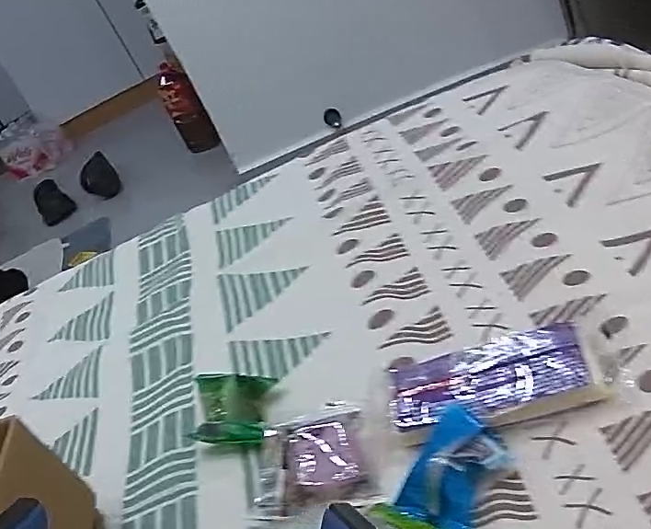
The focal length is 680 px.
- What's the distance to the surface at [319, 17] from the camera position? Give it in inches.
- Somewhere near 59.7 in.
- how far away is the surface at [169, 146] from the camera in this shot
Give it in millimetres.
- 2193 mm, roughly.
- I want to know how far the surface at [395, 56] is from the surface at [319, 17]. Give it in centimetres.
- About 20.6 cm.
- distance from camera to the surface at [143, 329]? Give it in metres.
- Around 0.541 m.
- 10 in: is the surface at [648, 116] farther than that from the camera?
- Yes
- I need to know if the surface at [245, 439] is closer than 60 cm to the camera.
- Yes
